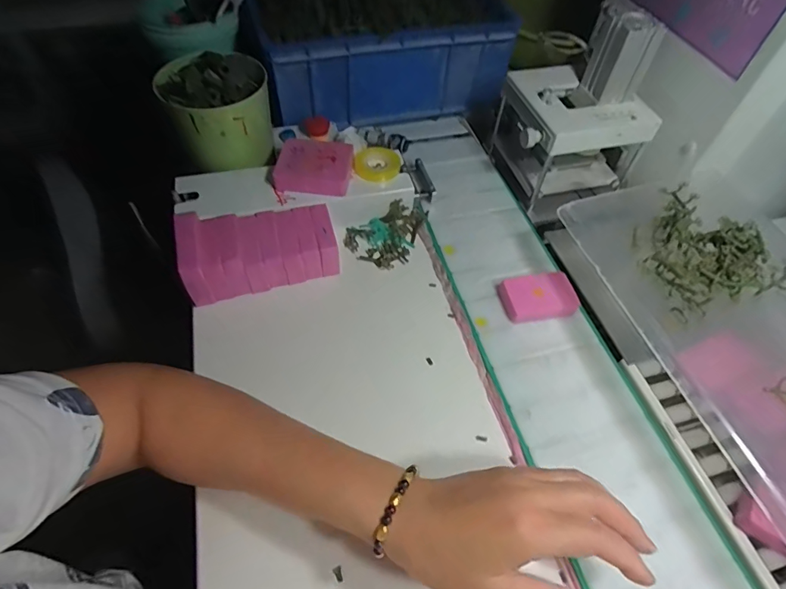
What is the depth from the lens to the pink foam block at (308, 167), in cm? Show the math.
Edge pixels: (273, 167), (352, 167)
Real size across the line of sight ≈ 8.5 cm
Apparent size = 352 - 273 = 79 px
Focal length ≈ 450 px
Depth = focal length * real size / apparent size = 450 * 8.5 / 79 = 48.4 cm
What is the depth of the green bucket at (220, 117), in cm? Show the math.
Edge pixels: (154, 92), (268, 92)
Real size across the line of sight ≈ 12.8 cm
Apparent size = 268 - 154 = 114 px
Depth = focal length * real size / apparent size = 450 * 12.8 / 114 = 50.5 cm
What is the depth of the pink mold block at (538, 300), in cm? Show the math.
Edge pixels: (501, 303), (575, 291)
Real size across the line of sight ≈ 7.5 cm
Apparent size = sqrt((575 - 501)^2 + (303 - 291)^2) = 75 px
Depth = focal length * real size / apparent size = 450 * 7.5 / 75 = 45.0 cm
